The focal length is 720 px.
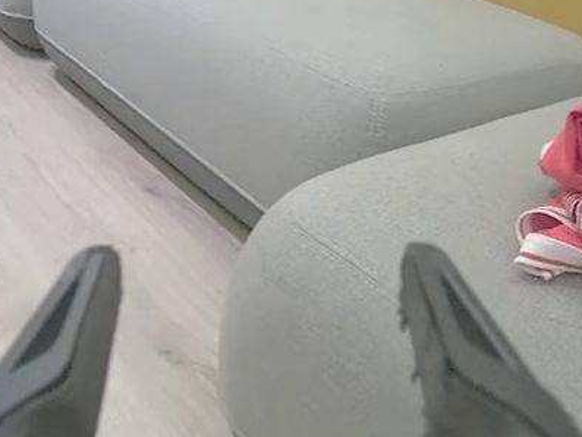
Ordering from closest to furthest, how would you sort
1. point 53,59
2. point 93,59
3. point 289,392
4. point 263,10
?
point 289,392 → point 263,10 → point 93,59 → point 53,59

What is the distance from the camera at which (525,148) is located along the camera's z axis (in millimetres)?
666

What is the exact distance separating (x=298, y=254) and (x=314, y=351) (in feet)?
0.252

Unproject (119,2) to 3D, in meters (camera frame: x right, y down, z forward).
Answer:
(-0.322, -0.406, 1.318)

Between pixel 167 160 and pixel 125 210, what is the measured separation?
0.205 meters

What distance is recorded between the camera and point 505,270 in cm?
50.0

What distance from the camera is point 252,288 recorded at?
24.20 inches

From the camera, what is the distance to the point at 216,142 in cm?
112.1

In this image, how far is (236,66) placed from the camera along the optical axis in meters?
1.046

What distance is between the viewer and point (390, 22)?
1.047 meters

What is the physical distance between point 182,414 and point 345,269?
1.261 feet

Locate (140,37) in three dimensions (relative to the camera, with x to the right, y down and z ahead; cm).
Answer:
(-27.1, -32.5, 126.6)

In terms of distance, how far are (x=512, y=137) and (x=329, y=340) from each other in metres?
0.298

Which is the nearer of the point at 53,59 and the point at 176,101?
the point at 176,101

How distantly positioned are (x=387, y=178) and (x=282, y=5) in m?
0.562

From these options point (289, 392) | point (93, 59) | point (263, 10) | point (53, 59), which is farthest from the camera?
point (53, 59)

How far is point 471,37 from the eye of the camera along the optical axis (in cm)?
104.3

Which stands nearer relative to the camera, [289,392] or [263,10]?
[289,392]

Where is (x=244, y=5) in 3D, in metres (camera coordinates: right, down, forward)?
(-0.074, -0.331, 1.094)

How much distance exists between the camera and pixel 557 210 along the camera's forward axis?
0.499 m

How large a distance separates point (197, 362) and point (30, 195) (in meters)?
0.507

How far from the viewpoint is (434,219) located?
0.556 meters

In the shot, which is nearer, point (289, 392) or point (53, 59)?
point (289, 392)
